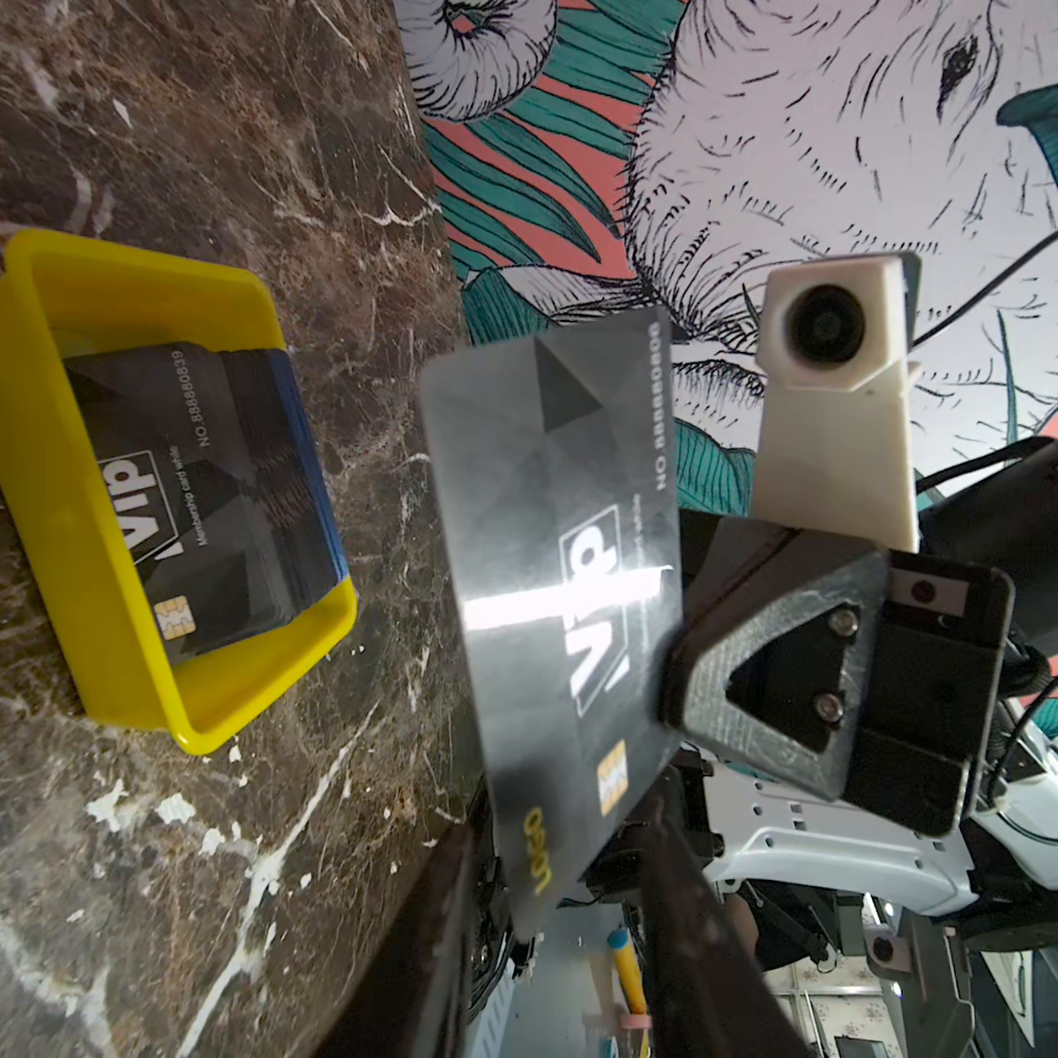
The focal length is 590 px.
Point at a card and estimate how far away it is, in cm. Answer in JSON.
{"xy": [549, 428], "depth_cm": 8.3}
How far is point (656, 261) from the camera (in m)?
0.61
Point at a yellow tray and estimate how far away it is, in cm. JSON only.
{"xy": [121, 295], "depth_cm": 17.7}
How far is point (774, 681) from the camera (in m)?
0.16
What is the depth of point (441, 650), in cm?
41.0
